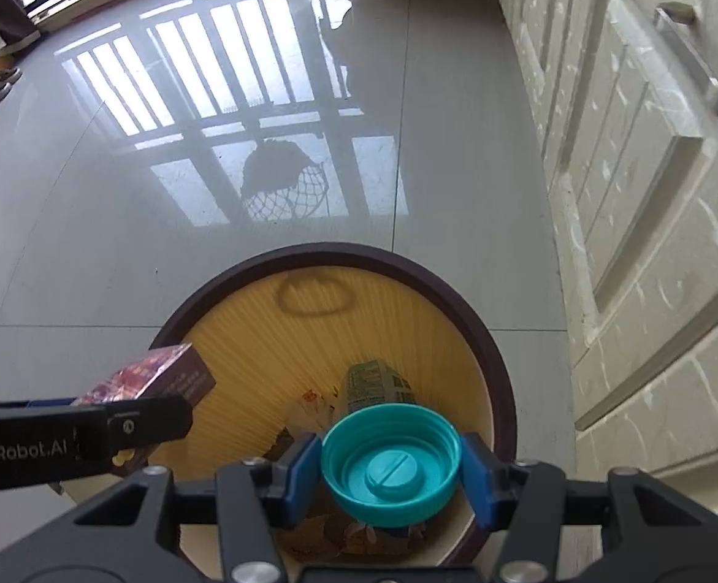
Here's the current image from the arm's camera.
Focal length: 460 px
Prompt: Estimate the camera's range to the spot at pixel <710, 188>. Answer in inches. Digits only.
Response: 6.5

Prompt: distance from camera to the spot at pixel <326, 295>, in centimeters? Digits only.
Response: 34.4

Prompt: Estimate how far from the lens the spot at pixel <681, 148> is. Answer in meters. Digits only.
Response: 0.191

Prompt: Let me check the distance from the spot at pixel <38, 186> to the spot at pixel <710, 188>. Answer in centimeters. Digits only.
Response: 122.3

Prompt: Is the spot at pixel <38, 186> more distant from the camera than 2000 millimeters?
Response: no

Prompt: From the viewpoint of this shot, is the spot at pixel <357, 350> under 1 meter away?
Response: yes

